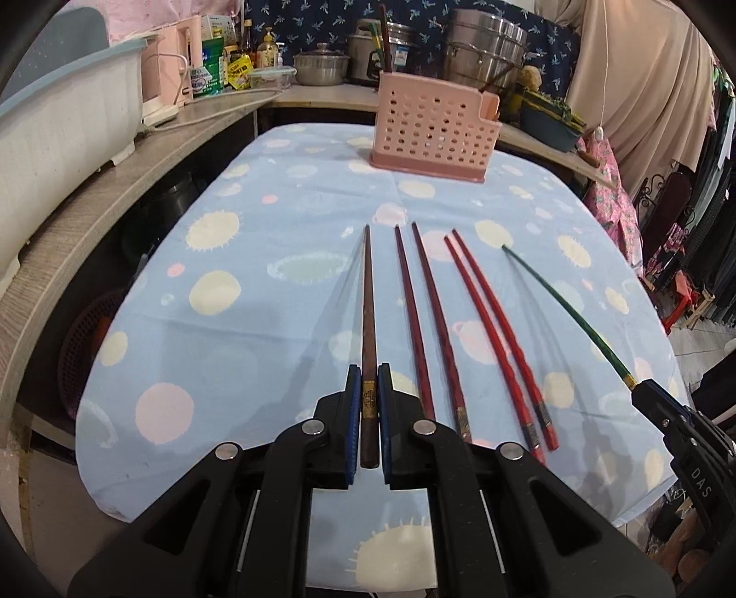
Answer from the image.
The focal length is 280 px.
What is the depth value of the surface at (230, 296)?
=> 8.3 inches
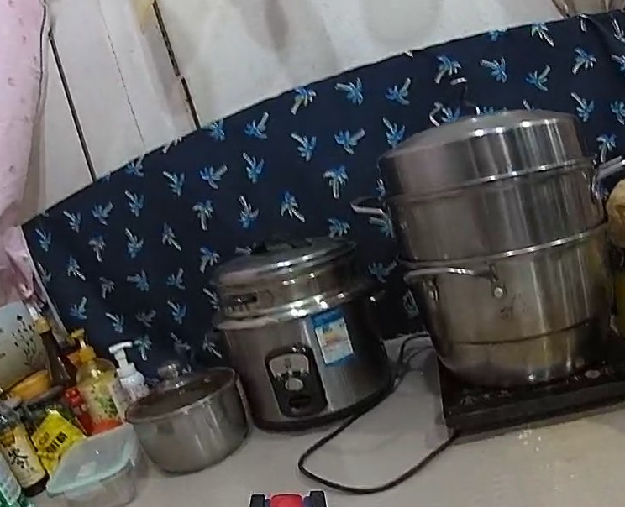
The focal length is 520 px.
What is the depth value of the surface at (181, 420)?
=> 27.8 inches
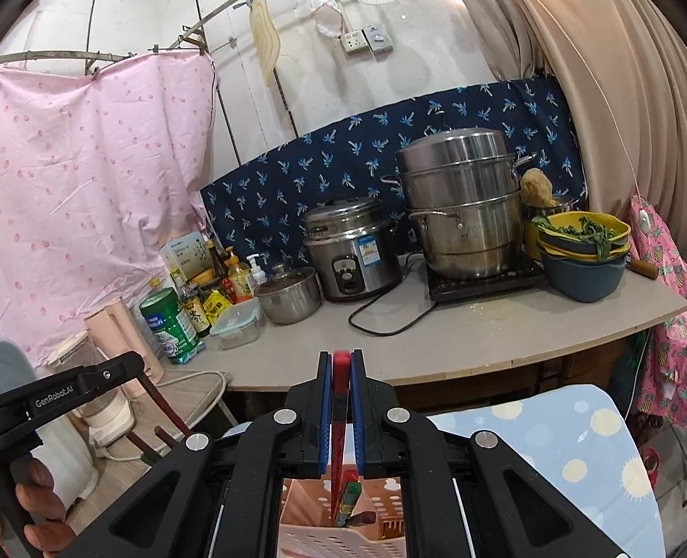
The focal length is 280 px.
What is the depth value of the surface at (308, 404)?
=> 3.4 inches
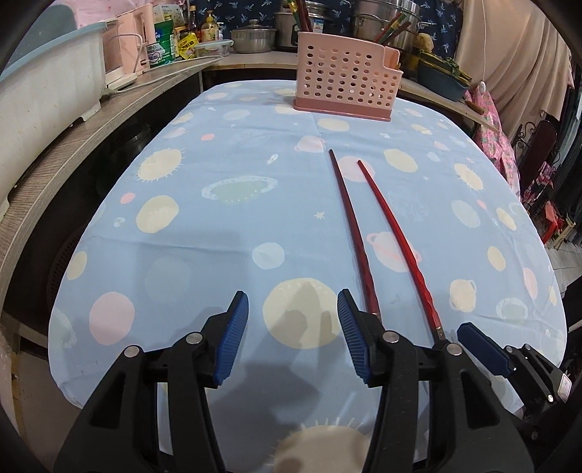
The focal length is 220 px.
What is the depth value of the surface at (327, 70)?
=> 11.2 inches
